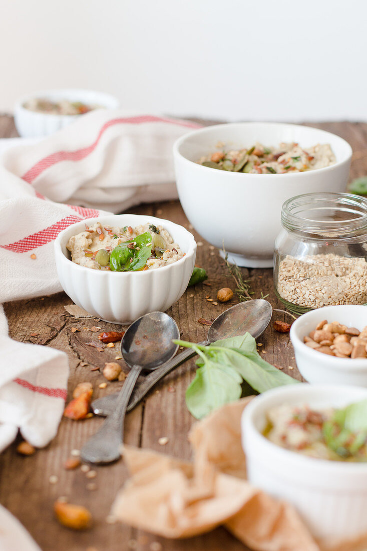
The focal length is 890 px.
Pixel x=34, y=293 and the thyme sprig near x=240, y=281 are 156 mm apart.
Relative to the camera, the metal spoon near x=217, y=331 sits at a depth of 606 mm.
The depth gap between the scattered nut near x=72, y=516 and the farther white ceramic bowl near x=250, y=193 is 203 mm.
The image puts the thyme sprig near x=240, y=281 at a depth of 682 mm.
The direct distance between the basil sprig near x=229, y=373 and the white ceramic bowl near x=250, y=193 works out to 176 mm.
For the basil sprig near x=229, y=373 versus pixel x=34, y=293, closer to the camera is the basil sprig near x=229, y=373.
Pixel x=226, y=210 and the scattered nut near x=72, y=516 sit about 294 mm from each other.
